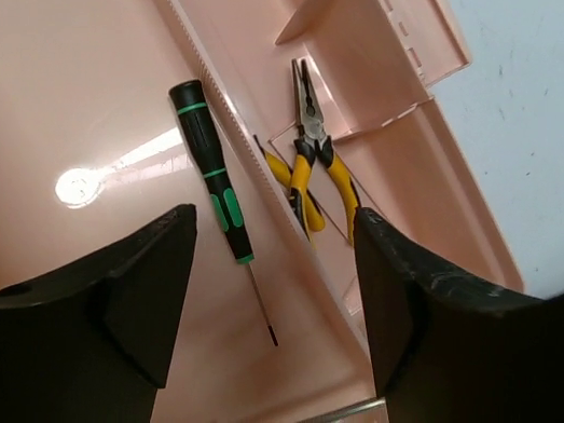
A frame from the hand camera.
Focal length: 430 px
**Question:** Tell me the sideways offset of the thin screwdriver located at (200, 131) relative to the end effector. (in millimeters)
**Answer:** left: 39 mm

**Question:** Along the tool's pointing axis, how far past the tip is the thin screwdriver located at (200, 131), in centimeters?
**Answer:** 6.6 cm

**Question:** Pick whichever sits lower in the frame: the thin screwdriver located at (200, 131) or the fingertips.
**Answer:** the fingertips

